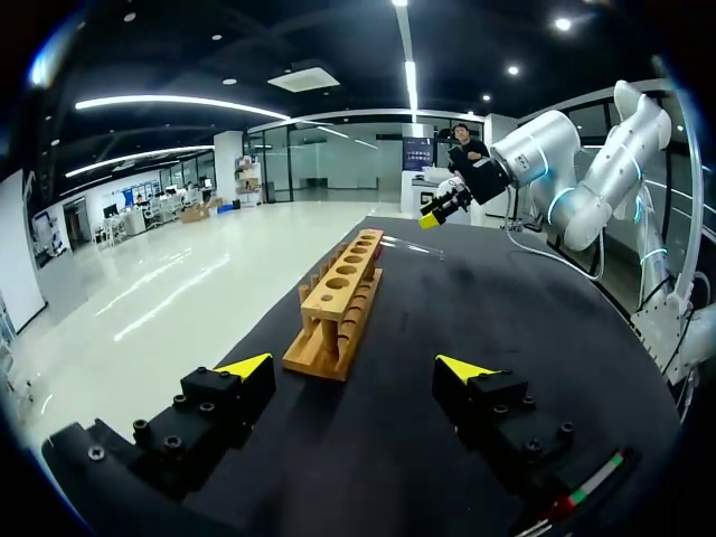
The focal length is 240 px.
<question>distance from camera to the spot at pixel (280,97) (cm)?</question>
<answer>About 376.6 centimeters from the camera.</answer>
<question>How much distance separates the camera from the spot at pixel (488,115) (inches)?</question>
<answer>Its depth is about 158.3 inches.</answer>
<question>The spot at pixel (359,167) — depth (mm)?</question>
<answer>Maybe 5871 millimeters.</answer>
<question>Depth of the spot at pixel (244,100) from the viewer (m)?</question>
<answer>It's about 3.422 meters away.</answer>
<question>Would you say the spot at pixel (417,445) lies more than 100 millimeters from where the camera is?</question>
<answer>Yes</answer>
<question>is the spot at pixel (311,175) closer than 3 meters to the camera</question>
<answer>No</answer>
